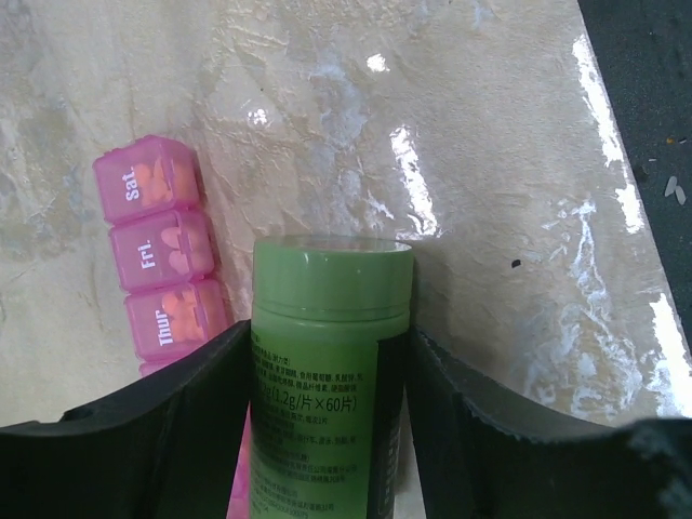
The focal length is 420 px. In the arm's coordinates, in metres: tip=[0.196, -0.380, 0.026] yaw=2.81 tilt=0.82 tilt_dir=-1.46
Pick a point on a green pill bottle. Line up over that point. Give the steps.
Green pill bottle: pixel (332, 294)
Where the gripper would land: (329, 332)
Error right in the image ≈ 0.017 m
Error up in the image ≈ 0.021 m
Image right, in the arm's axes = (cos(yaw), sin(yaw)) = (cos(2.81), sin(2.81)) = (-0.946, 0.326)
Image up, in the arm's axes = (-sin(yaw), cos(yaw)) = (-0.326, -0.946)
Move = error right × image right + error up × image up = 0.017 × (-0.946, 0.326) + 0.021 × (-0.326, -0.946) = (-0.023, -0.014) m
Goal = tip + move = (0.196, -0.380) + (-0.023, -0.014) = (0.173, -0.394) m
Distance to move = √((-0.023)² + (-0.014)²) = 0.027 m
Lined up before the move (within 0.02 m)? 0.027 ≥ 0.02, so no
